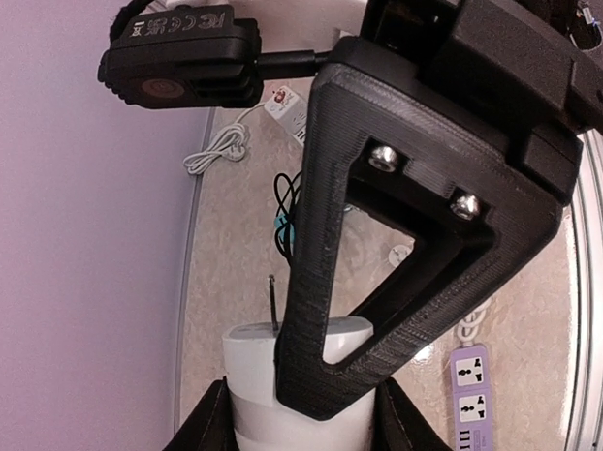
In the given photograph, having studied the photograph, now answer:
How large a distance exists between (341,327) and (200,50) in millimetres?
85

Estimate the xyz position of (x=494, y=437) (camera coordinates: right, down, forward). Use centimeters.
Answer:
(25.8, 28.2, 34.4)

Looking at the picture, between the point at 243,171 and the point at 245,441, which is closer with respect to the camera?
the point at 245,441

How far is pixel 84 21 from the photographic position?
520mm

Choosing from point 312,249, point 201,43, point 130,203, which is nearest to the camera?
point 312,249

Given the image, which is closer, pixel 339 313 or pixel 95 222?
pixel 339 313

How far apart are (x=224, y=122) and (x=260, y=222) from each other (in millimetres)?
295

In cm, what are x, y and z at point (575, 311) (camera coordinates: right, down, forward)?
(35.4, 11.1, 33.4)

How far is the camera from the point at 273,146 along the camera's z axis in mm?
668

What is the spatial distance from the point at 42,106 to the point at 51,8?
0.220 m

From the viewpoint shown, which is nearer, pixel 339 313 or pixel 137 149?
pixel 339 313

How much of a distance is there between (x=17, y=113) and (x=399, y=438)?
66.7 cm

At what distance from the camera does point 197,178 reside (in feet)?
2.534

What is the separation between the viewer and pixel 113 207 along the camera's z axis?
1.961ft

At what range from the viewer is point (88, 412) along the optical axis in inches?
19.20

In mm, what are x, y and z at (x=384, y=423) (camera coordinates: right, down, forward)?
(22, 53, 79)

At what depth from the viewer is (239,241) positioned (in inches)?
25.64

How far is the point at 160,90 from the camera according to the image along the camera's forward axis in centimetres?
10.1

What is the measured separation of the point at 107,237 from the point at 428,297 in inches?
25.50

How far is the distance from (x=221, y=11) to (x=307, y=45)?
0.029 meters

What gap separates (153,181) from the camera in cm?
68.4

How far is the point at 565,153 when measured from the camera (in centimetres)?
6.1

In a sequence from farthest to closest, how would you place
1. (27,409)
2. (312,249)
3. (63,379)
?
(63,379)
(27,409)
(312,249)
